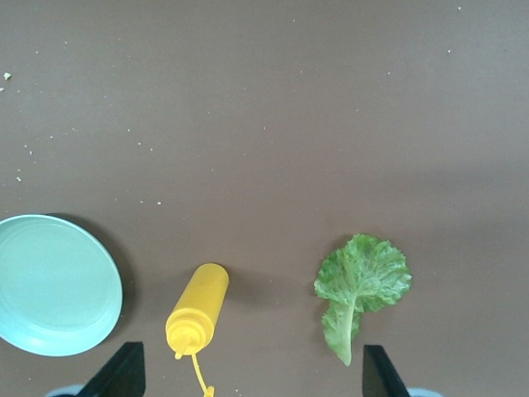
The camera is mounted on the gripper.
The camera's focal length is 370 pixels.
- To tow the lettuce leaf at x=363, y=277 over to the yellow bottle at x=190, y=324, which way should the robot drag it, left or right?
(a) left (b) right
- a
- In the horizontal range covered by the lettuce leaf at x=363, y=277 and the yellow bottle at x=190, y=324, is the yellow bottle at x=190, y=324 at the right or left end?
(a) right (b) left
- b
